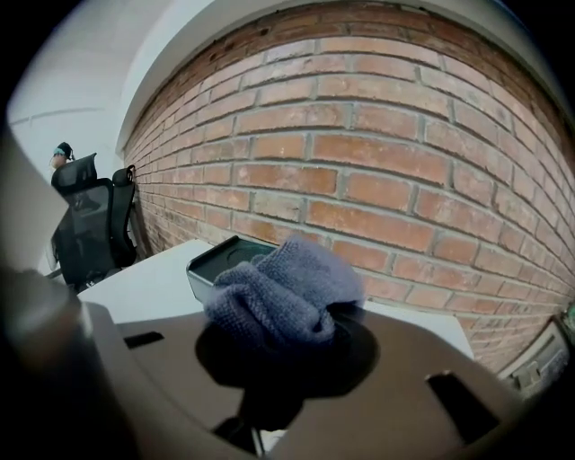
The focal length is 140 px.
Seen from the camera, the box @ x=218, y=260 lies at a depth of 8.8 inches.
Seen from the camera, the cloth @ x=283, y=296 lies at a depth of 2.6 inches.
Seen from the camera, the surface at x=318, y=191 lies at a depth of 9.0 inches.
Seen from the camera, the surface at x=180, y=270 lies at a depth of 10.8 inches.
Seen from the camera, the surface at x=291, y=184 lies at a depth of 9.6 inches.
